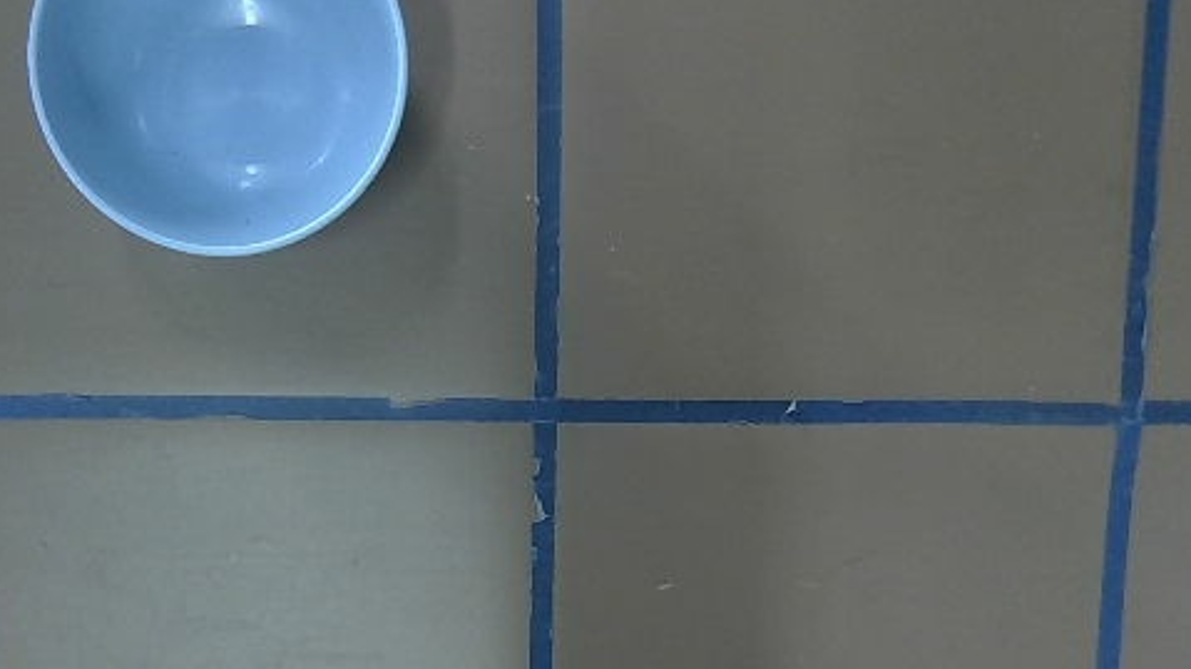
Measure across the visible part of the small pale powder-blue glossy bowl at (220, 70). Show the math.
Actual size ≈ 13.4 cm
Edges: (28, 64), (406, 64)
Size in the image = 406 - 28 = 378 px
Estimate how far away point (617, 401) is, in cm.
47.9
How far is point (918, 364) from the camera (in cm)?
47.6
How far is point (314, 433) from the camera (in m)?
0.48
